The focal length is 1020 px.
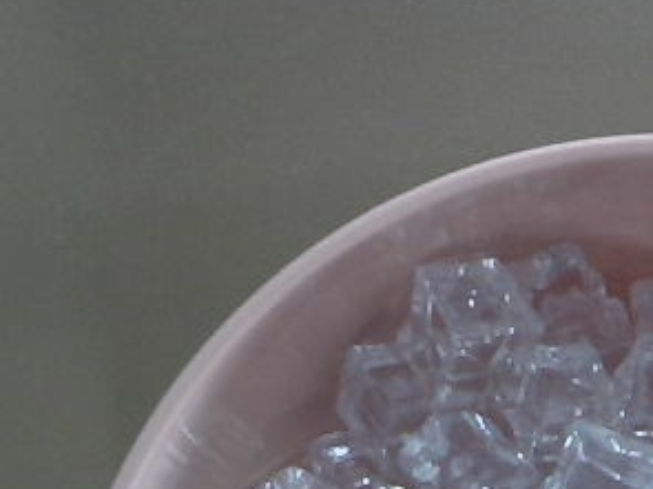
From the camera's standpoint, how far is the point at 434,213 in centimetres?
17.6

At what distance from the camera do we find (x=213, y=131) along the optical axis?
0.903ft

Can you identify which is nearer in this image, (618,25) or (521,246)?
(521,246)

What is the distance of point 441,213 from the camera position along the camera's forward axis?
178 mm

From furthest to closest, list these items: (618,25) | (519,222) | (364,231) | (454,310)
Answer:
1. (618,25)
2. (454,310)
3. (519,222)
4. (364,231)

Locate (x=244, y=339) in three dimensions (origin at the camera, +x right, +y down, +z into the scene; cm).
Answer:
(-1.4, 1.6, 17.5)

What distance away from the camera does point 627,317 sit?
8.85 inches

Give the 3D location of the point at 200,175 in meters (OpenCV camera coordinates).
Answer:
(-0.034, -0.019, 0.276)

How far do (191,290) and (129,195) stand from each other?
31mm

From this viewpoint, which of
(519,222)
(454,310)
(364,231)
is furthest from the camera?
(454,310)

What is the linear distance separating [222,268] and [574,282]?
97 mm

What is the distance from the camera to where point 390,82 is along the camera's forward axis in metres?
0.271

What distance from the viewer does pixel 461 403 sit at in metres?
0.222

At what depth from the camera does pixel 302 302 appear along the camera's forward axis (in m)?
0.182

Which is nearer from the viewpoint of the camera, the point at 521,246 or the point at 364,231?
the point at 364,231

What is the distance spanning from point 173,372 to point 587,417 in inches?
4.38

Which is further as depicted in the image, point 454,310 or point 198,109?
point 198,109

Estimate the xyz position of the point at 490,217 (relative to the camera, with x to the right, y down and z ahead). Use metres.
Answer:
(0.031, -0.005, 0.191)

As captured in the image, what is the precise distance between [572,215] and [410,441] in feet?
0.203

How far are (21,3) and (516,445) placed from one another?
0.177 metres

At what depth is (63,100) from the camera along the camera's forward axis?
0.916 feet

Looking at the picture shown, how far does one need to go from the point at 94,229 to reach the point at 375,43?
0.091 m

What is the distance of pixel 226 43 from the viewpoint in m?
0.275
